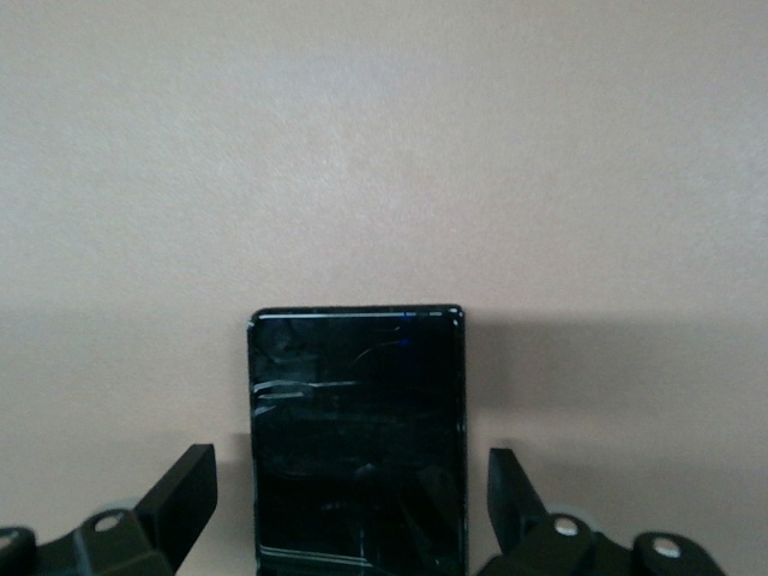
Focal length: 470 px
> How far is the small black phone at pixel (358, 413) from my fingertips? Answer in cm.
The small black phone at pixel (358, 413) is 2.9 centimeters away.
